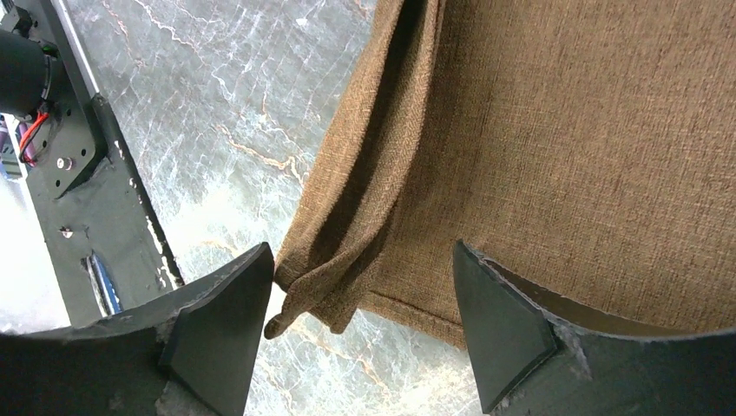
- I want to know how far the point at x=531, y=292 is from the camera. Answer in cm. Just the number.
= 9.6
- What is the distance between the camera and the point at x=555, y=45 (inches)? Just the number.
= 6.1
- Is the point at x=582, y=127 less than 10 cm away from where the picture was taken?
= No.
